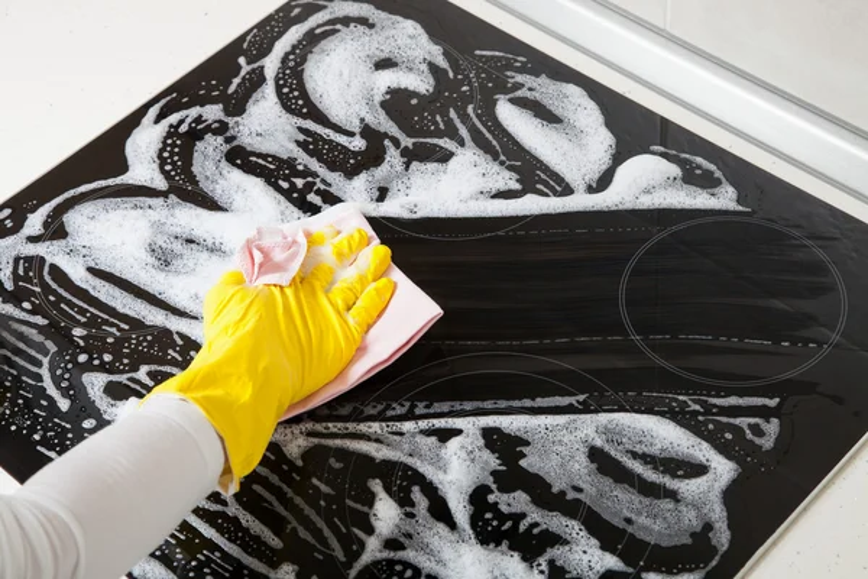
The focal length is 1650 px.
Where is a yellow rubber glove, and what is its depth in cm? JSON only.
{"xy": [281, 342], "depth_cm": 130.1}
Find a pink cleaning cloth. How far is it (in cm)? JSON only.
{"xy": [384, 333], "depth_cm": 134.8}
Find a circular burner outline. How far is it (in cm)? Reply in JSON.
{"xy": [722, 381], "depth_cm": 133.1}
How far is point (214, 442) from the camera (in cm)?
123.5
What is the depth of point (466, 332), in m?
1.363
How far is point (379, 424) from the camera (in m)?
1.323
